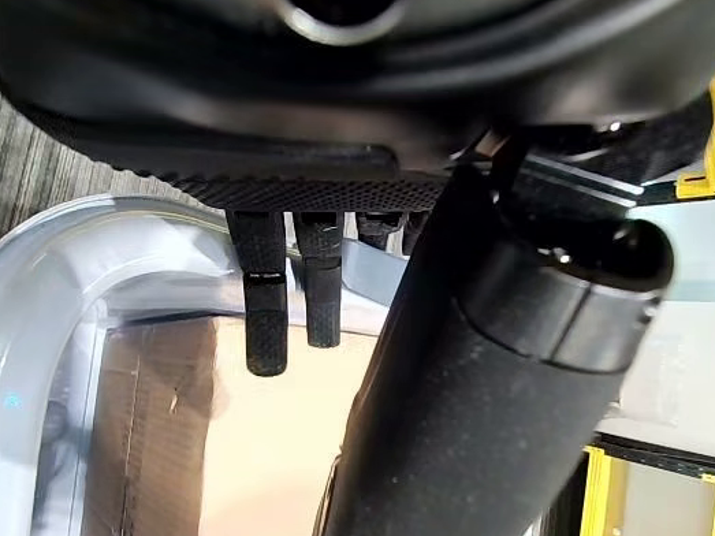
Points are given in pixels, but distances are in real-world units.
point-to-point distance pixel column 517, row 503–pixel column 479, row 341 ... 1.6 inches.
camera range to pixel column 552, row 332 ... 2.5 inches.
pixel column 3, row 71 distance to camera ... 2.1 inches.
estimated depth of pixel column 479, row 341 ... 2.6 inches.
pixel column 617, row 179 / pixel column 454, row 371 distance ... 1.6 inches.
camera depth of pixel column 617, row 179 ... 2.7 inches.
